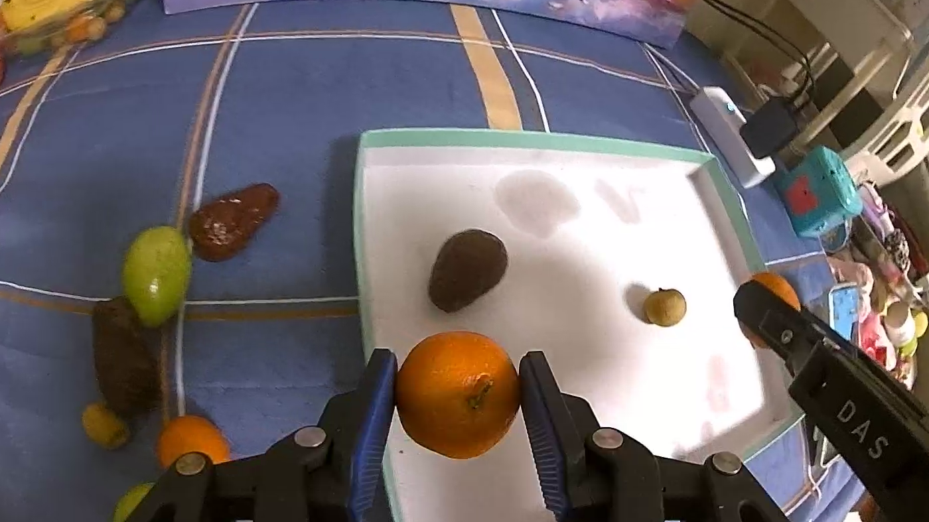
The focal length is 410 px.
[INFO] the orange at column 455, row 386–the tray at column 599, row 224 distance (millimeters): 197
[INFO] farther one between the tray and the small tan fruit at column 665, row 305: tray
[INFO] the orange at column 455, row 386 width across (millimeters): 34
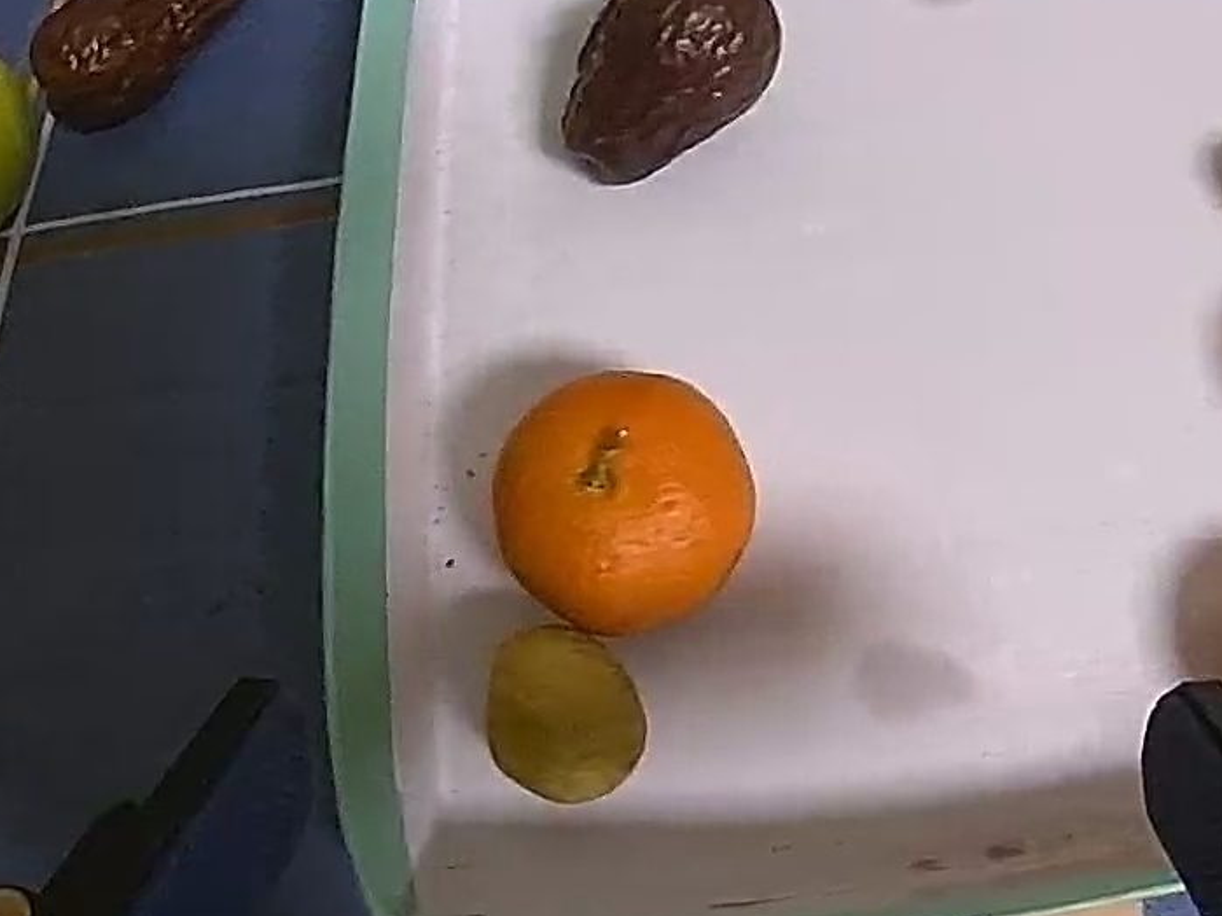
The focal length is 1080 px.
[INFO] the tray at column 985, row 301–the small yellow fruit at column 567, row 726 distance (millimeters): 103
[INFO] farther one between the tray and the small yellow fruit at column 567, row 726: tray
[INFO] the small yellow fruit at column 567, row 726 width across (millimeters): 23
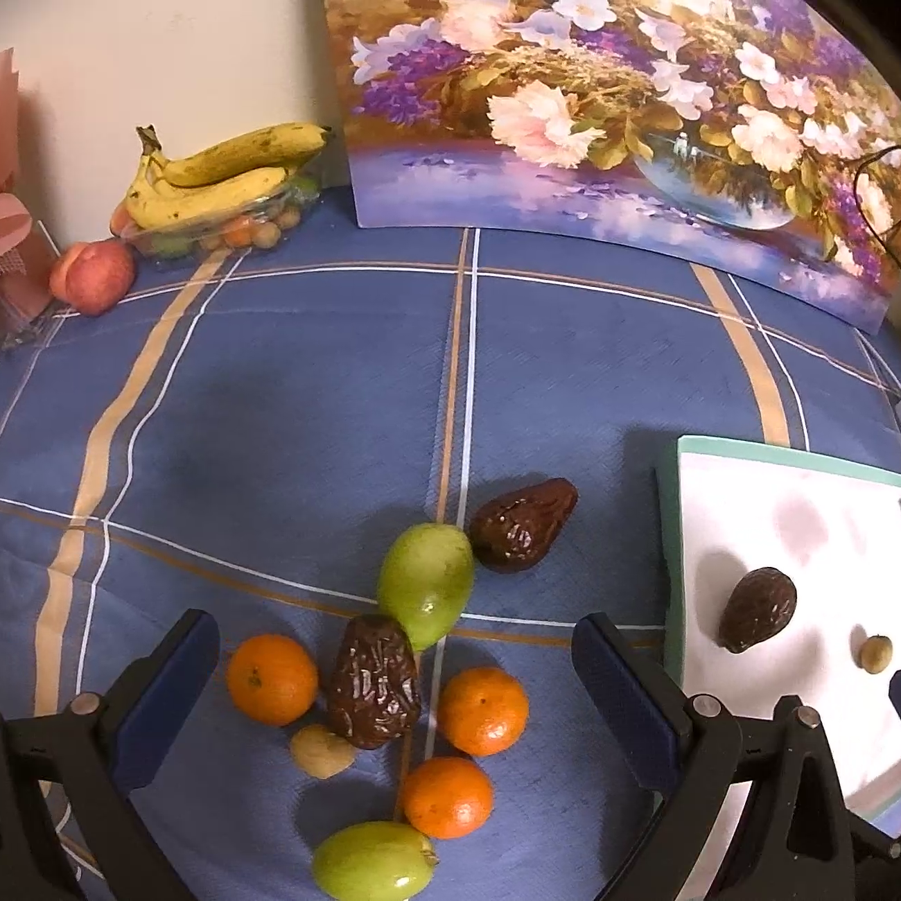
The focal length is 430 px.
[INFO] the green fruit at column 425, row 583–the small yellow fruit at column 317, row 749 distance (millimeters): 81
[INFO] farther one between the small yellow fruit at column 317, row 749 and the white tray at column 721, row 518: white tray
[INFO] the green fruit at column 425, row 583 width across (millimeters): 41
